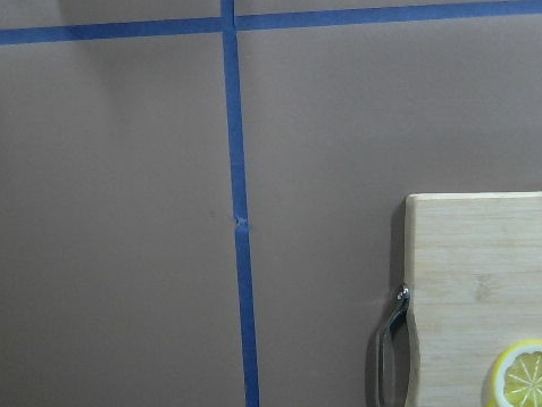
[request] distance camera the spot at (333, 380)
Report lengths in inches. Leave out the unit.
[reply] 15.0
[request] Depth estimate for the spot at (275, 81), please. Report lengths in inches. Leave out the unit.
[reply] 14.0
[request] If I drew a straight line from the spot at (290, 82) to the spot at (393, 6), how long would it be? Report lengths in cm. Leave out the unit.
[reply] 8.6
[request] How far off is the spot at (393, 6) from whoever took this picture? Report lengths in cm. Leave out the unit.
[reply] 35.6
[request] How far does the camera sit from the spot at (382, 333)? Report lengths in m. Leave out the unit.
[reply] 0.374
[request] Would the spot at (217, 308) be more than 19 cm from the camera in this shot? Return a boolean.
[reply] true
